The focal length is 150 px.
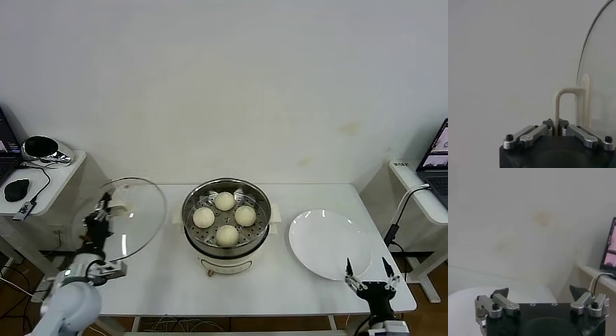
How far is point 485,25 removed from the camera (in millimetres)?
664

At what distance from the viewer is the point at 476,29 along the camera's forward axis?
678 millimetres

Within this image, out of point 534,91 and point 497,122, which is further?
point 497,122

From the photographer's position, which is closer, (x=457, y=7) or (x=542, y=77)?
(x=542, y=77)

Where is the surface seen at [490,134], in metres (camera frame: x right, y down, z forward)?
(-0.197, 0.244, 0.746)

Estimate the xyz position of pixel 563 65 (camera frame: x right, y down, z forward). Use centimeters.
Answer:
(12.9, -7.4, 59.9)

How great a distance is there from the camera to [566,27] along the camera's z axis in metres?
0.58

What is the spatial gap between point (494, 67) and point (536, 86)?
0.20 m

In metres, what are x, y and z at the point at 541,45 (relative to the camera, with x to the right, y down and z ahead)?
(0.039, -0.154, 0.612)

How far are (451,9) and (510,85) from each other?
41.9 centimetres

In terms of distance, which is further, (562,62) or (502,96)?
(502,96)

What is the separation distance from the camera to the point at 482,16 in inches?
26.11

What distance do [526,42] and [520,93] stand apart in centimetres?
21.7

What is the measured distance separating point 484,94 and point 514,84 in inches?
6.22

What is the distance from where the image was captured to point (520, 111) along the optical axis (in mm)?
682

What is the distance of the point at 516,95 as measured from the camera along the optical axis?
0.67m

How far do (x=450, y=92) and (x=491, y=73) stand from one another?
246mm

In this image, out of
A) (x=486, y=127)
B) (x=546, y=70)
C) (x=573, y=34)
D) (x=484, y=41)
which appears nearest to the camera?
(x=573, y=34)

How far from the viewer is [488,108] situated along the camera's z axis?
2.369 ft

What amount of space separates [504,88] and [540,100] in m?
0.17

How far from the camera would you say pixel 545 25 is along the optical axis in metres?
0.60

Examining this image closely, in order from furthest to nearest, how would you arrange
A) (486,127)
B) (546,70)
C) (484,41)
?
(486,127), (484,41), (546,70)

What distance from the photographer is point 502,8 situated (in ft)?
2.08
